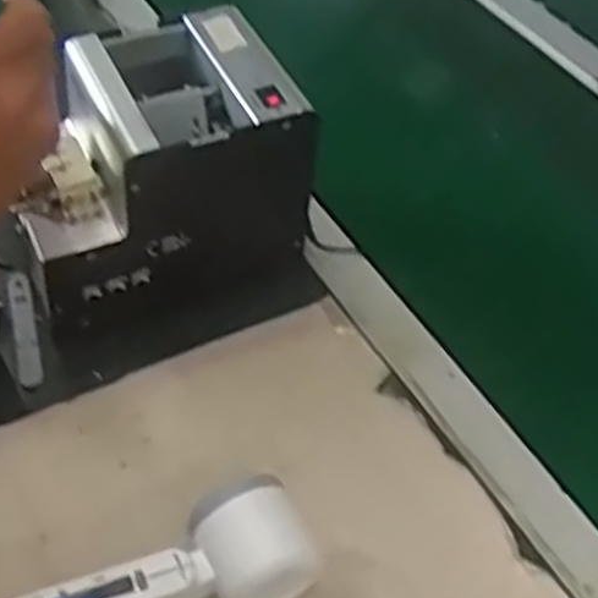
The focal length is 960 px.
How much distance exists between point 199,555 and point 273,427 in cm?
11.6

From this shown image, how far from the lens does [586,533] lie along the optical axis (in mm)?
568

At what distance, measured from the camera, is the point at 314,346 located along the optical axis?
0.639 meters

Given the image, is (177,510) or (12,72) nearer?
(12,72)

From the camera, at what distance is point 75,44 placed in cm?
58.5

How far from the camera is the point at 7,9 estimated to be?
1.567 ft

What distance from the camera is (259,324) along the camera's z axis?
648 millimetres

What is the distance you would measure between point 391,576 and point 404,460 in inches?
2.88

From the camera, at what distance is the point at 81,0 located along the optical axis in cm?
88.6

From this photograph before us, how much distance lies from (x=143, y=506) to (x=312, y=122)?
25.2 centimetres

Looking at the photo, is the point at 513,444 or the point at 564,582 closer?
the point at 564,582

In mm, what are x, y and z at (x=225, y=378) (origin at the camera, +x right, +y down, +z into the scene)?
(-48, 51, 618)

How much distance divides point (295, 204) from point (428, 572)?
0.242 metres

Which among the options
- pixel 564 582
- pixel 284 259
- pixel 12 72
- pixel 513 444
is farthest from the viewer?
pixel 284 259

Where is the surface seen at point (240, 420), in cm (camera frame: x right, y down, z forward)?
(-3.7, 7.5, 59.6)

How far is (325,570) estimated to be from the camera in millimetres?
541

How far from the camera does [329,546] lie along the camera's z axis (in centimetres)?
55.4

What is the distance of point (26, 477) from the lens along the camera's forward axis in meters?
0.559

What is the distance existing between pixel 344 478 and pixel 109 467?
0.141m

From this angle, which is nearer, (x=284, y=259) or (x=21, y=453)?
(x=21, y=453)

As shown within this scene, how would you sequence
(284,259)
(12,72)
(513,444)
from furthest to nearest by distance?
(284,259), (513,444), (12,72)

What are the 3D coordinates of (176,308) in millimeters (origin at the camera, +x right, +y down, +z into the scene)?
(-83, 7, 643)

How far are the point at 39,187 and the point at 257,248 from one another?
149 millimetres
